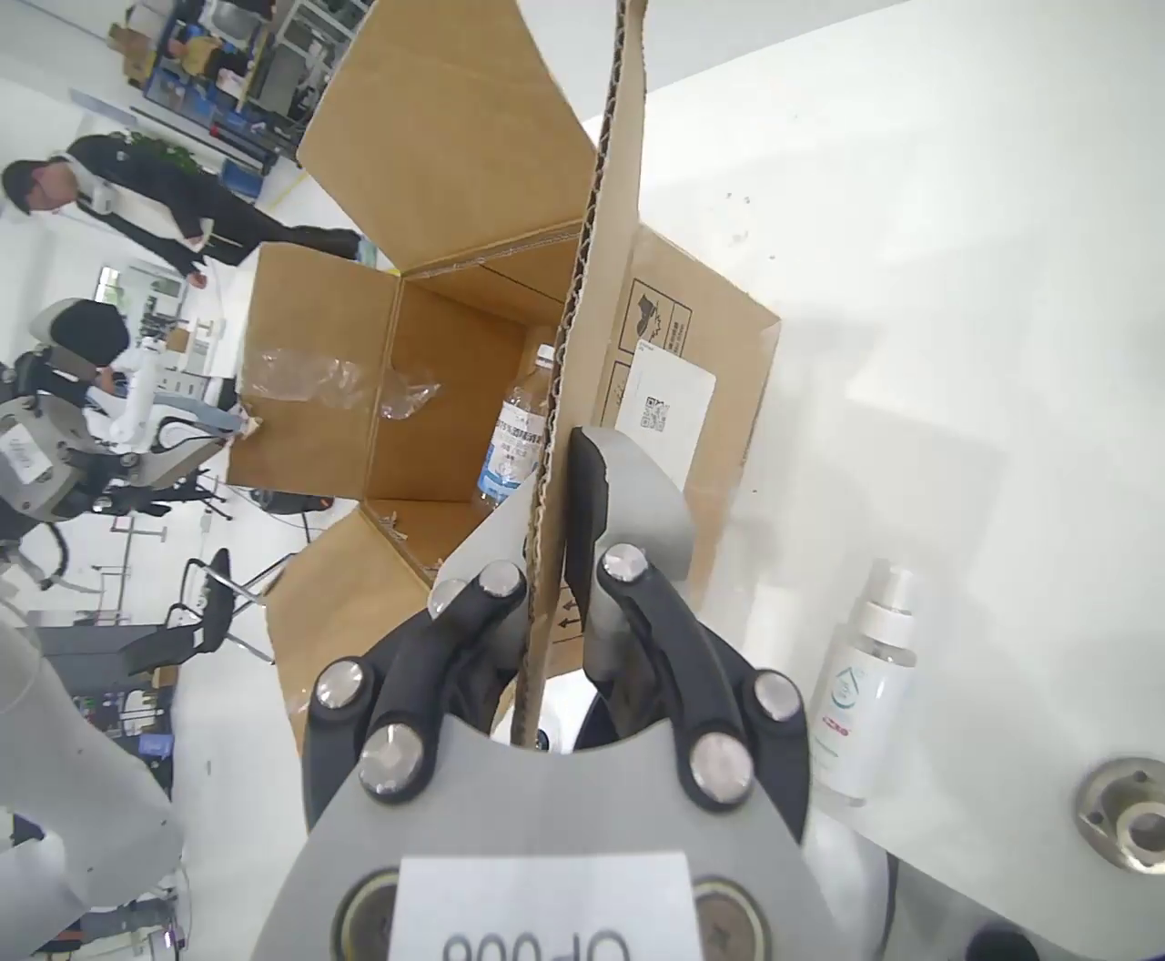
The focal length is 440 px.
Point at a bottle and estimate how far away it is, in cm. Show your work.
Position in the image: (867, 675)
Opposite edges: (829, 787), (904, 569)
Apparent size = sqrt((904 - 829)**2 + (787 - 569)**2) = 231 px
Physical size ~ 13.4 cm
Distance from the camera = focal length * physical size / apparent size = 440 * 13.4 / 231 = 25.5 cm
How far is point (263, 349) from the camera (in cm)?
35.0
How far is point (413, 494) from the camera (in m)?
0.463
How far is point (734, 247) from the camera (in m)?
0.365
